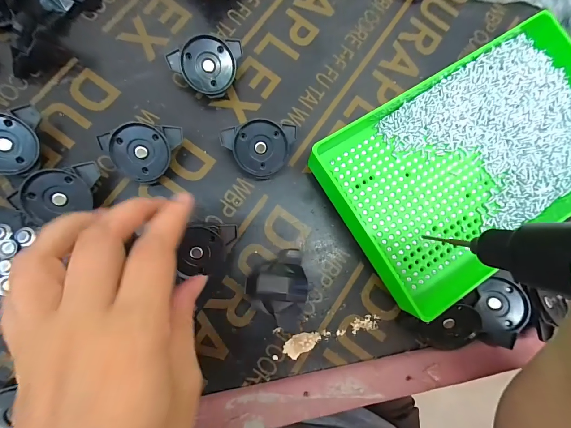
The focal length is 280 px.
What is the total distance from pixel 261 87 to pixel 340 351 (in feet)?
0.76

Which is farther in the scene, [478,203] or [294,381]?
[478,203]

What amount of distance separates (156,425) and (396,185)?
0.22 metres

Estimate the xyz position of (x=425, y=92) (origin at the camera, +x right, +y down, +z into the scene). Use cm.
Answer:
(11.9, -10.4, 23.9)

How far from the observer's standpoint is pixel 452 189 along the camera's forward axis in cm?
23.9

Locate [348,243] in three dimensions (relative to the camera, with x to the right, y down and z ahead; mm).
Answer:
(53, 25, 237)

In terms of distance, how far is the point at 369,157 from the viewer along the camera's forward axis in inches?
9.32

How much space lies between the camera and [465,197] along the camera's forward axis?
0.24 metres

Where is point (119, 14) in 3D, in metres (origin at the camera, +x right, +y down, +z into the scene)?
(-0.144, -0.174, 0.245)

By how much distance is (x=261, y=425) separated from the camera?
0.667ft

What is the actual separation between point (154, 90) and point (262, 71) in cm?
9.4

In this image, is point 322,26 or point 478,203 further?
point 322,26

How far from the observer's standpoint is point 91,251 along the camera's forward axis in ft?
0.41

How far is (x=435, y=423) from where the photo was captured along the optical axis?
423 mm

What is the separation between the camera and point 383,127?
238 millimetres

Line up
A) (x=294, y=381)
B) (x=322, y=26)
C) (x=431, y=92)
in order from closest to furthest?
(x=294, y=381)
(x=431, y=92)
(x=322, y=26)

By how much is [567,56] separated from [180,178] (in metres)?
0.35

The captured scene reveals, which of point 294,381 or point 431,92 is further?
point 431,92

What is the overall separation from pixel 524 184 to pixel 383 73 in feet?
0.51

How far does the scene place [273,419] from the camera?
0.20 m

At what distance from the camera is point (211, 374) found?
8.39 inches

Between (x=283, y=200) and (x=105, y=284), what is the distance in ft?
0.47

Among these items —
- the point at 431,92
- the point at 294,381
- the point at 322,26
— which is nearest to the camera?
the point at 294,381
